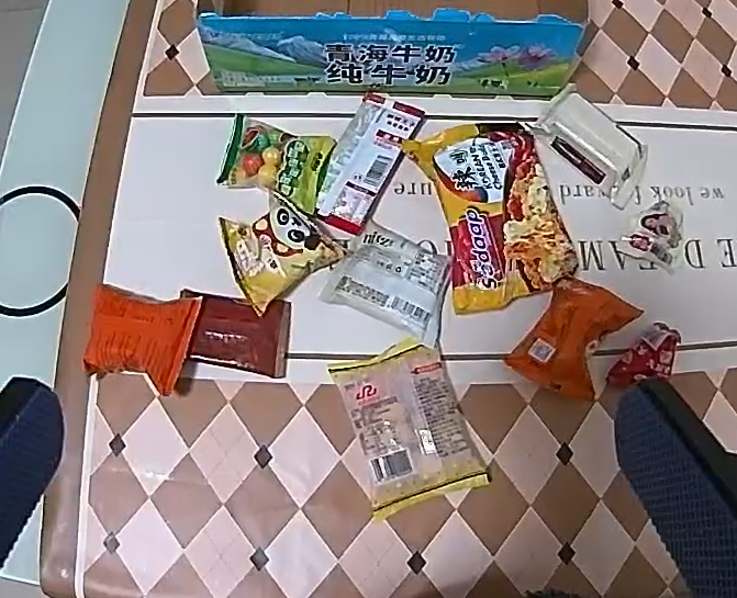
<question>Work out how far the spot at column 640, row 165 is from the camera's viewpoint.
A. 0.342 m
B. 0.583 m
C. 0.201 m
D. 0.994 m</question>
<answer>B. 0.583 m</answer>
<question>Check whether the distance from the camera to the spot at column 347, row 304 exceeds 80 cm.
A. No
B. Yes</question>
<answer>A. No</answer>
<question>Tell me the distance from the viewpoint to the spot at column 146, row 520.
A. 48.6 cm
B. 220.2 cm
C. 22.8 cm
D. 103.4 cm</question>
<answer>A. 48.6 cm</answer>
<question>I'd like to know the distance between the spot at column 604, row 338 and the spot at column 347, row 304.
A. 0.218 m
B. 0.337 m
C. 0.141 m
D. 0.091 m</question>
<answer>A. 0.218 m</answer>
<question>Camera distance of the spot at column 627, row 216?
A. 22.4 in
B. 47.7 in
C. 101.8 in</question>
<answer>A. 22.4 in</answer>
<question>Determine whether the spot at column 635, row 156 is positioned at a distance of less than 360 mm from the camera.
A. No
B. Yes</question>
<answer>A. No</answer>
